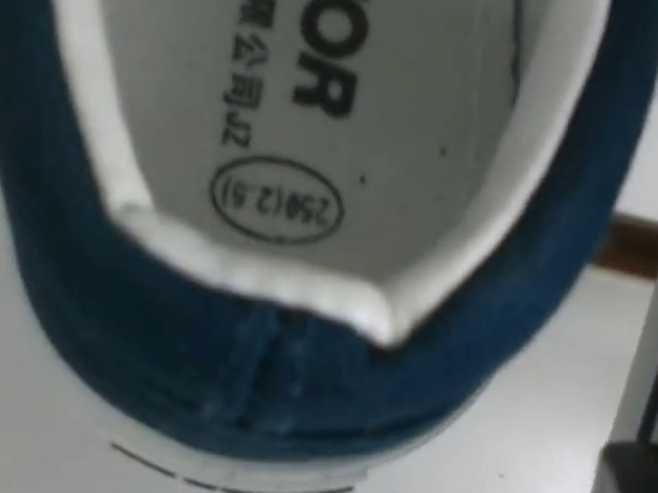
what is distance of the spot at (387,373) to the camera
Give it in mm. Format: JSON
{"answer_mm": 80}

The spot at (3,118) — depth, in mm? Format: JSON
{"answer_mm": 86}

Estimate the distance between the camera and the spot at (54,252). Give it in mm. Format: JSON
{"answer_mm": 82}

